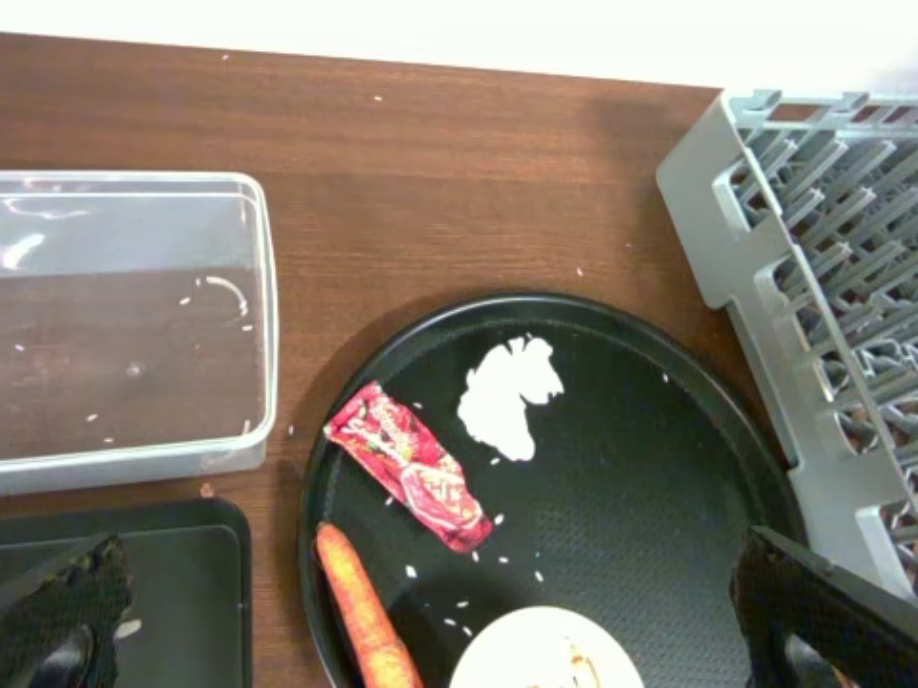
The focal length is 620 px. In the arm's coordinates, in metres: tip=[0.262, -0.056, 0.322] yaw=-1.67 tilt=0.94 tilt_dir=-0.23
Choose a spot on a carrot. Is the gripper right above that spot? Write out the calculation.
Carrot: pixel (362, 612)
Spot straight below the gripper: (339, 636)
Gap right in the image ≈ 0.012 m
Gap up in the image ≈ 0.013 m
Image right, in the arm's axes = (cos(yaw), sin(yaw)) = (cos(-1.67), sin(-1.67)) = (-0.099, -0.995)
Image up, in the arm's axes = (-sin(yaw), cos(yaw)) = (0.995, -0.099)
Move = gap right * image right + gap up * image up = 0.012 * (-0.099, -0.995) + 0.013 * (0.995, -0.099) = (0.012, -0.013) m
New position = tip + move = (0.262, -0.056) + (0.012, -0.013) = (0.274, -0.069) m
Length of the move = sqrt(0.012^2 + (-0.013)^2) = 0.018 m
Lined up (within 0.02 m)? 0.018 < 0.02, so yes
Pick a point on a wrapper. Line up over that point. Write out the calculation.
Wrapper: pixel (414, 465)
Spot straight below the gripper: (339, 636)
Gap right in the image ≈ 0.041 m
Gap up in the image ≈ 0.107 m
Image right, in the arm's axes = (cos(yaw), sin(yaw)) = (cos(-1.67), sin(-1.67)) = (-0.099, -0.995)
Image up, in the arm's axes = (-sin(yaw), cos(yaw)) = (0.995, -0.099)
Move = gap right * image right + gap up * image up = 0.041 * (-0.099, -0.995) + 0.107 * (0.995, -0.099) = (0.102, -0.051) m
New position = tip + move = (0.262, -0.056) + (0.102, -0.051) = (0.364, -0.107) m
Length of the move = sqrt(0.102^2 + (-0.051)^2) = 0.114 m
Lined up to begin with (within 0.02 m)? 0.114 >= 0.02, so no
